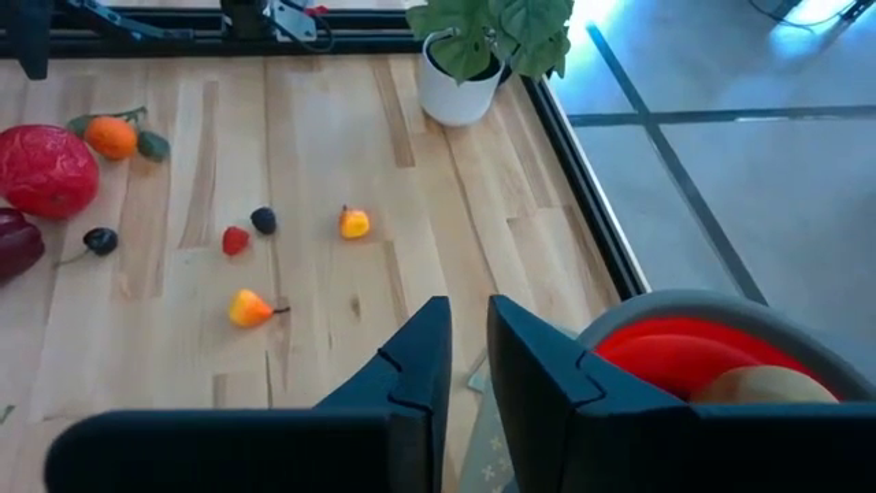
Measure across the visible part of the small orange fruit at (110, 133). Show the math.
Physical size ≈ 4.2 cm
Edge pixels: (110, 117), (110, 159)
Apparent size = 159 - 117 = 42 px
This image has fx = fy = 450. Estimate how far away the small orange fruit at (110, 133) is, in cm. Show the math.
Depth = focal length × physical size / apparent size = 450 × 4.2 / 42 = 45.0 cm
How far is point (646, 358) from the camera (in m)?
0.248
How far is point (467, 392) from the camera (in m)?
0.400
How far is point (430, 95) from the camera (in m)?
0.529
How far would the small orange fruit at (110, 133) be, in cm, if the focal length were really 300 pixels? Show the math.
Depth = focal length × physical size / apparent size = 300 × 4.2 / 42 = 30.0 cm
